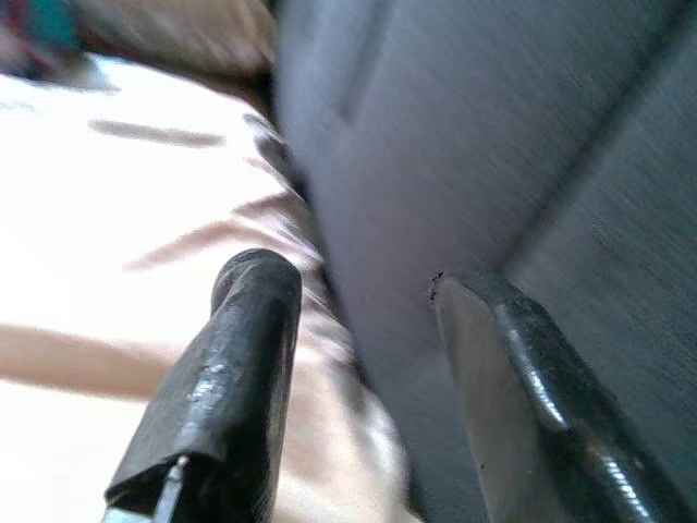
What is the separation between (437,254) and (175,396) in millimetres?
200

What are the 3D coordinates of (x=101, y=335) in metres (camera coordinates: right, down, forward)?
(-0.126, 0.040, 0.222)

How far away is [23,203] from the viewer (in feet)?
0.928

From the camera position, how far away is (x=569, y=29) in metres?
0.177

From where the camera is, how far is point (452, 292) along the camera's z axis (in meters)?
0.094

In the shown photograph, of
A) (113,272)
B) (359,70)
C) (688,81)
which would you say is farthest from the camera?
(359,70)

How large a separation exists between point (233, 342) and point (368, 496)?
17.9 cm

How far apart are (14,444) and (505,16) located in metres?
0.281

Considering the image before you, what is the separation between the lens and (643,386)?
140mm

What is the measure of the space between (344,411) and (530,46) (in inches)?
8.05

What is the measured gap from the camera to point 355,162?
35.9 centimetres

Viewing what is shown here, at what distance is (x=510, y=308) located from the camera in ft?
0.241

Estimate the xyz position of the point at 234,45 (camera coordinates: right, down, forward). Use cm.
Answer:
(-20.4, -37.8, 77.9)

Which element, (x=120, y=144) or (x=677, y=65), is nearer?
(x=677, y=65)

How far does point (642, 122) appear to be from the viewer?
0.495ft

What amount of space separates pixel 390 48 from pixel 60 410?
30.0 cm

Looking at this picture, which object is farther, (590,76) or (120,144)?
(120,144)

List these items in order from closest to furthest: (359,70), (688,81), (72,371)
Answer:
(688,81) → (72,371) → (359,70)

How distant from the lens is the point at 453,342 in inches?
3.75

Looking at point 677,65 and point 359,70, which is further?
point 359,70

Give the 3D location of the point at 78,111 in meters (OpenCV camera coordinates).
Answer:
(-0.241, -0.129, 0.387)

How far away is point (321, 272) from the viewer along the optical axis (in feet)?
1.264

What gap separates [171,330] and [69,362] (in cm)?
5.0
